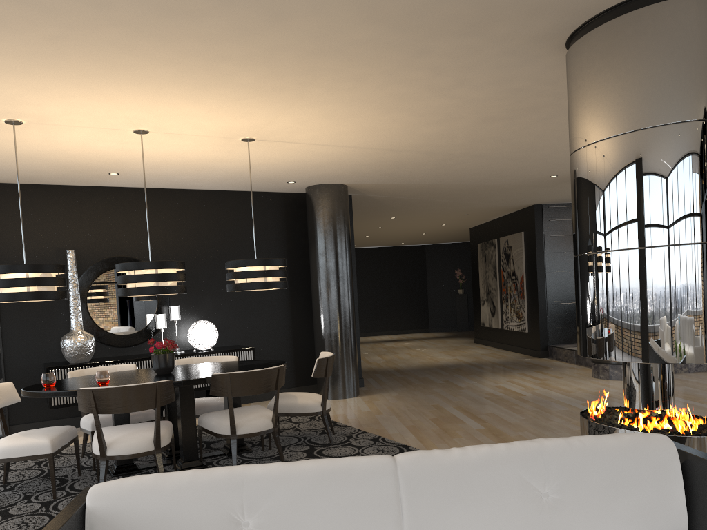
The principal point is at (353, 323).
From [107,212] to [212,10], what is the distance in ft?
15.2

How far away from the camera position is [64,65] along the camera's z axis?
3.49 meters

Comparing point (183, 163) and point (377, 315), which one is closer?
point (183, 163)

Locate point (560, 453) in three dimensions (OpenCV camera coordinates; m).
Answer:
(0.68, 0.43, 2.01)

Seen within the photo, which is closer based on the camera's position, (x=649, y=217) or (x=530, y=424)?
(x=649, y=217)

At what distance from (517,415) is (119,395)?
390 centimetres

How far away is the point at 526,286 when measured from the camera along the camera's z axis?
11.3 metres

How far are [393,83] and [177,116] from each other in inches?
65.3

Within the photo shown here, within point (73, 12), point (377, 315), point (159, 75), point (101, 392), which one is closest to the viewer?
point (73, 12)

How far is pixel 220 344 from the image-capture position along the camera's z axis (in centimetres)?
770

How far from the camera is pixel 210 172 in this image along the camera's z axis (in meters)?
6.59

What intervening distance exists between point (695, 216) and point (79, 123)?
4205 millimetres

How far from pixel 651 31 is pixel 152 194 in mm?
5761

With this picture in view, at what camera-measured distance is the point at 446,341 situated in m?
15.5

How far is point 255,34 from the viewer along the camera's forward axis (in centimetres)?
323

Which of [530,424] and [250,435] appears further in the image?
[530,424]

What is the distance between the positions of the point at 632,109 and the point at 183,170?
4670 mm

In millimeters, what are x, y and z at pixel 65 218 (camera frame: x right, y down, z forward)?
(-3220, -1176, 6824)

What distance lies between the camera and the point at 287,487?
6.20 feet

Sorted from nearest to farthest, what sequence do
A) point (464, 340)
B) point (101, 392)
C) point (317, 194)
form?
point (101, 392)
point (317, 194)
point (464, 340)

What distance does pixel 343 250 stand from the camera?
25.4 feet

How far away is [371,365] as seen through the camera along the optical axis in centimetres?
1127

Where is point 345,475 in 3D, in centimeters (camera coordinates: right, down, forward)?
(-3, 48, 192)
